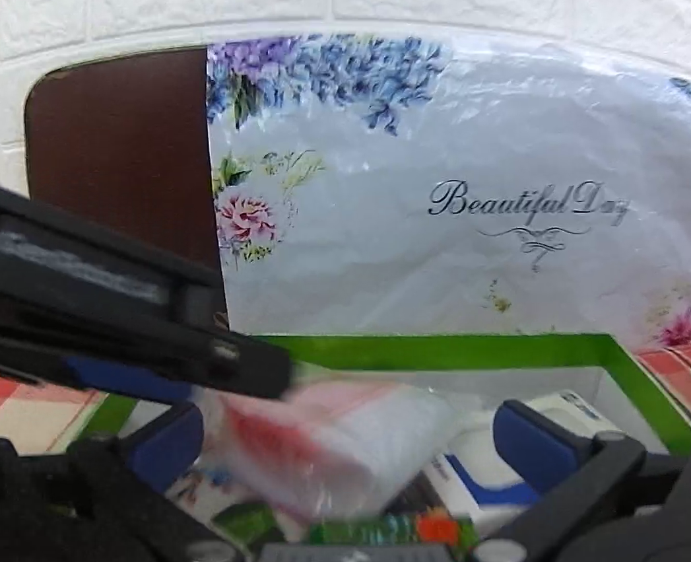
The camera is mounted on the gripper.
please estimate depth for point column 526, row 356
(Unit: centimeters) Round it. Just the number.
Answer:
27
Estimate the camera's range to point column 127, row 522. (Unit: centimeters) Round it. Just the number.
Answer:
6
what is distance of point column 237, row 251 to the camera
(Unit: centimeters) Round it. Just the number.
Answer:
35
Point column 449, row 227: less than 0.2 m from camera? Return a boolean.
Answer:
False
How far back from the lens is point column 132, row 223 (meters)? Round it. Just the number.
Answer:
0.35
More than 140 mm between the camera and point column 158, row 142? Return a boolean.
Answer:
True
